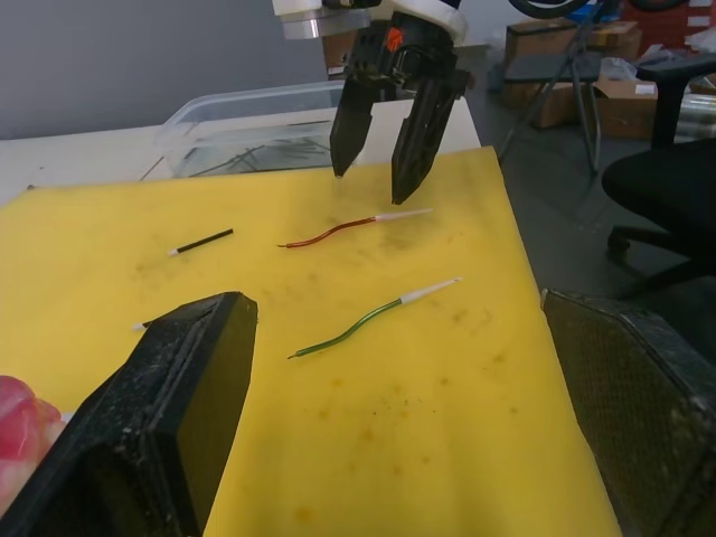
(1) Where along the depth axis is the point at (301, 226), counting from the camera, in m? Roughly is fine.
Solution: 0.36 m from the camera.
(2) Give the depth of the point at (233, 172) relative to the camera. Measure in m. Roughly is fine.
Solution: 0.46 m from the camera.
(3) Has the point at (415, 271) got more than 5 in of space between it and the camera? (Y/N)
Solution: Y
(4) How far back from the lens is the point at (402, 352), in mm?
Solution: 245 mm.
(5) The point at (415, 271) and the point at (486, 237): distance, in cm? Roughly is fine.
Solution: Close to 6 cm.
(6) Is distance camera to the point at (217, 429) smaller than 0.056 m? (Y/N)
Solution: N
